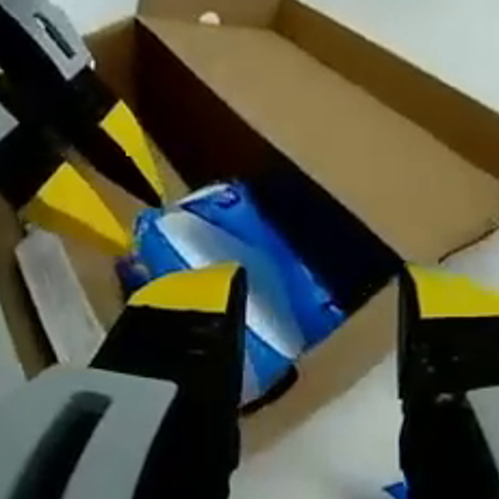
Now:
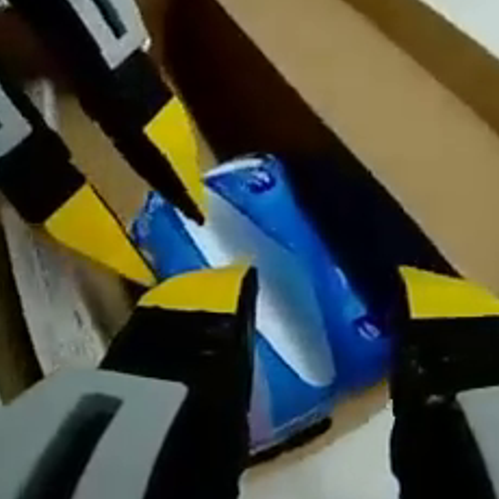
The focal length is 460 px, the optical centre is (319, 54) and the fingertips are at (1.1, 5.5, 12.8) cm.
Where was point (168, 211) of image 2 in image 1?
[150, 225]
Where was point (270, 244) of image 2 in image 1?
[240, 246]
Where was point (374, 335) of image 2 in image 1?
[339, 315]
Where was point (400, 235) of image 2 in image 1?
[351, 232]
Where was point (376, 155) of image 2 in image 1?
[323, 167]
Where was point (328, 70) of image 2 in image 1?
[278, 103]
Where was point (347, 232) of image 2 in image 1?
[306, 233]
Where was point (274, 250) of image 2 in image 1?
[245, 251]
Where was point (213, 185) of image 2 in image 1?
[188, 208]
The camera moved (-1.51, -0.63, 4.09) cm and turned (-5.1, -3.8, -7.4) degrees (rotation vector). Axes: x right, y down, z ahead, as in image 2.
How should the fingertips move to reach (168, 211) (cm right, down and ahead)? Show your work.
Match in image 1: (150, 225)
Lens distortion: too large to triangulate
Depth by eye ≈ 17.3 cm
Right of the camera ≈ -6.2 cm
Down from the camera ≈ 6.4 cm
Offset = (right, down, depth) - fingertips = (-6.2, 6.4, 17.3) - (1.1, 5.5, 12.8) = (-7.3, 0.9, 4.5) cm
Is that point where the fingertips would close? no
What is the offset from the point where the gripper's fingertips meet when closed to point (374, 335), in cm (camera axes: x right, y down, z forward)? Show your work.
Match in image 1: (339, 315)
Lens distortion: too large to triangulate
Depth by eye ≈ 15.8 cm
Right of the camera ≈ 2.2 cm
Down from the camera ≈ 11.2 cm
Offset = (right, down, depth) - fingertips = (2.2, 11.2, 15.8) - (1.1, 5.5, 12.8) = (1.1, 5.7, 3.0) cm
Is that point where the fingertips would close? no
